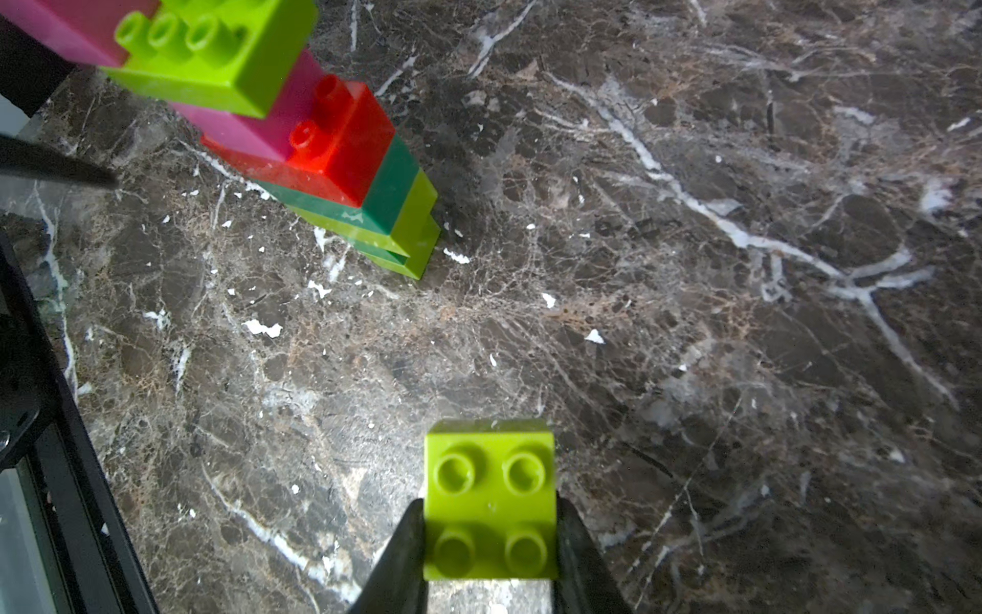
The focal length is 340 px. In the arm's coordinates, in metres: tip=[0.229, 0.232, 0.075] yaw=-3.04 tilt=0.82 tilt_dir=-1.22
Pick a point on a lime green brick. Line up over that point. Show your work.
Lime green brick: at (491, 478)
Spot straight below the gripper: (489, 512)
Error right in the picture ~ 0.005 m
Error up in the picture ~ 0.011 m
Picture right, in the arm's axes = (cos(yaw), sin(yaw)) = (cos(-3.04), sin(-3.04)) = (-0.995, -0.101)
Picture up, in the arm's axes = (-sin(yaw), cos(yaw)) = (0.101, -0.995)
Move = error right * picture right + error up * picture up = 0.005 * (-0.995, -0.101) + 0.011 * (0.101, -0.995) = (-0.004, -0.011) m
Target = tip + move = (0.229, 0.232) + (-0.004, -0.011) = (0.225, 0.221) m
Length of the move = sqrt((-0.004)**2 + (-0.011)**2) = 0.012 m
Lined up before the move (within 0.02 m)? 0.012 < 0.02, so yes
